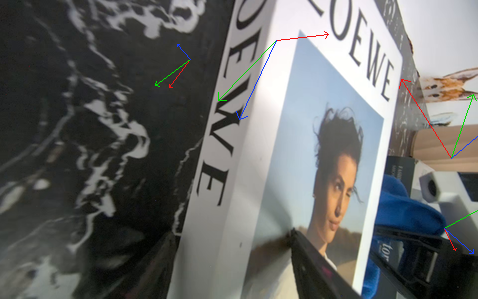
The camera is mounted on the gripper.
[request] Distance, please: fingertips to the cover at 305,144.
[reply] approximately 65 millimeters
